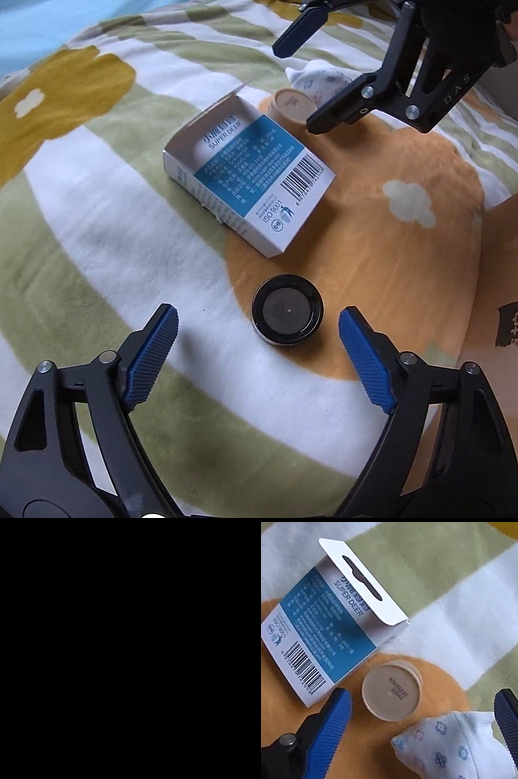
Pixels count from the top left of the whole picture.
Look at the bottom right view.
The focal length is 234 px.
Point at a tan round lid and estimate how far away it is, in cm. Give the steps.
Pixel: (392, 691)
Opposite edges: (361, 690), (422, 690)
Apparent size = 422 - 361 = 61 px
Physical size: about 3.5 cm
Depth = focal length * physical size / apparent size = 234 * 3.5 / 61 = 13.4 cm
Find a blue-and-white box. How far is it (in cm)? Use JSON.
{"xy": [334, 635], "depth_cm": 12.9}
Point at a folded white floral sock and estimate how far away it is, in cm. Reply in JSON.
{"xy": [455, 758], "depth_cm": 11.6}
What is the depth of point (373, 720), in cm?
15.2
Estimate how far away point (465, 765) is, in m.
0.116
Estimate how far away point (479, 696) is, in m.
0.164
